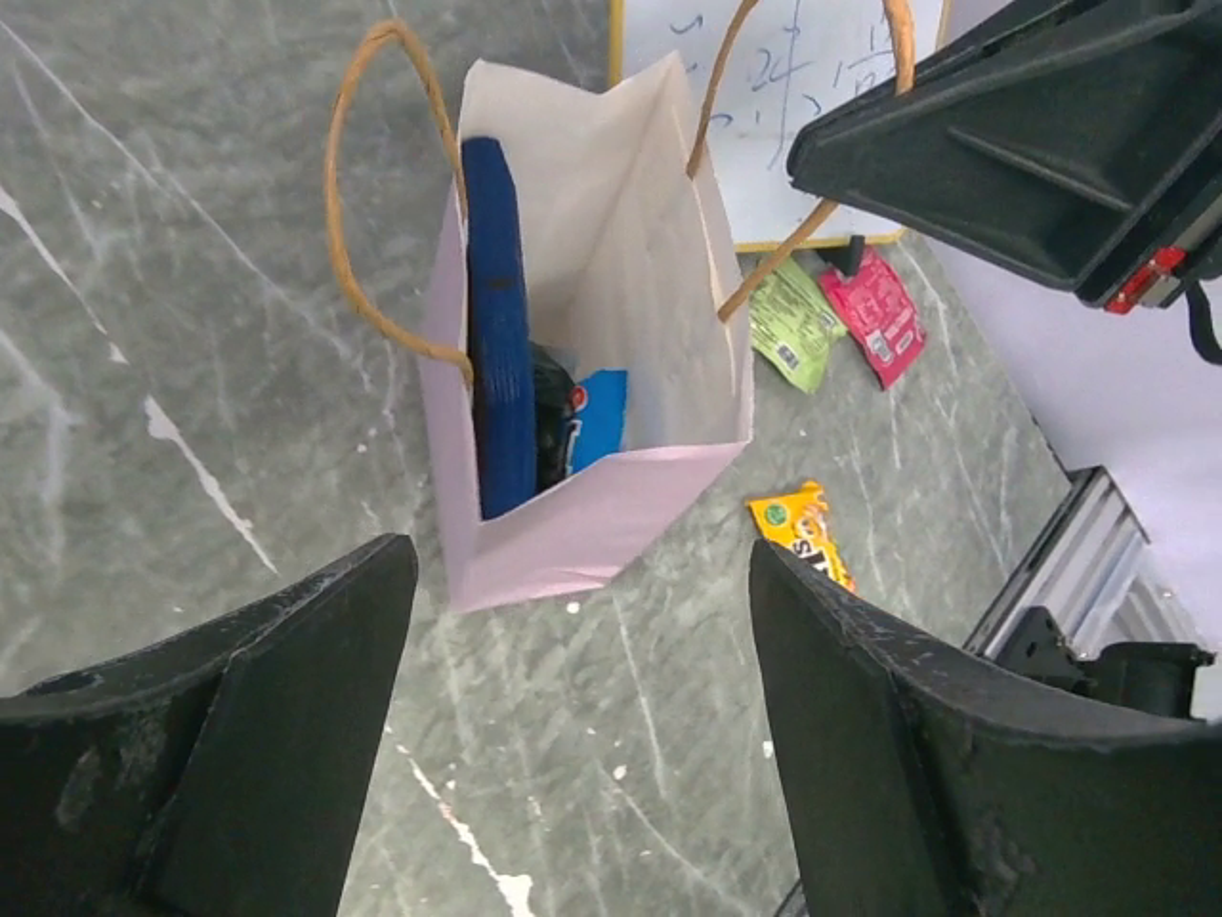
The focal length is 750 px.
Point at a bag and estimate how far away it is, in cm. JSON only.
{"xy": [631, 258], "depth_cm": 31.2}
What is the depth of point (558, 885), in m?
0.387
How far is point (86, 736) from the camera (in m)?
0.060
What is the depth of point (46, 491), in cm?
32.0
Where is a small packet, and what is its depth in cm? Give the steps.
Pixel: (871, 300)
Endpoints: (856, 276), (910, 364)
Size in the image = sqrt((910 - 856)^2 + (364 - 276)^2) = 103 px
Real size: about 8.6 cm
Depth = focal length * real size / size in the image = 750 * 8.6 / 103 = 62.6 cm
